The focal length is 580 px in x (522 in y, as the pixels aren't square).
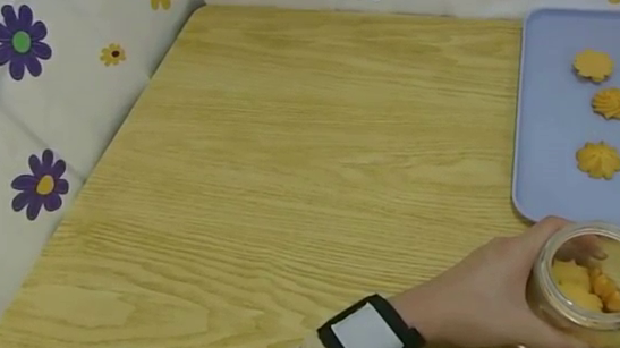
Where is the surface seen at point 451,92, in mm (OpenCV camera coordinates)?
(152, -97, 607)

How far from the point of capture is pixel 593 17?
599mm

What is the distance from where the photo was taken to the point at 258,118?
645 mm

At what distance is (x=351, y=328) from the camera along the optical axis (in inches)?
15.99

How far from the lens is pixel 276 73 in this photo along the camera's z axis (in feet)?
2.226

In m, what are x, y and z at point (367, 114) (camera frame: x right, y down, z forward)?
(0.061, -0.071, 0.614)

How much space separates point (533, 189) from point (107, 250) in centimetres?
39.7

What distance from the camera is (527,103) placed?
1.828 ft

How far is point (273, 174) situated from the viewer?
59.9cm

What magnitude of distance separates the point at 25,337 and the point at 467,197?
40.0 cm

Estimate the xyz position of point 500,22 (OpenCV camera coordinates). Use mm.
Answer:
(224, -199, 646)

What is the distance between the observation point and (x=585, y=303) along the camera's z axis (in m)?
0.423

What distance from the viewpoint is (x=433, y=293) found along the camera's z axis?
41.6cm

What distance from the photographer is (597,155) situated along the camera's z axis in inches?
19.74
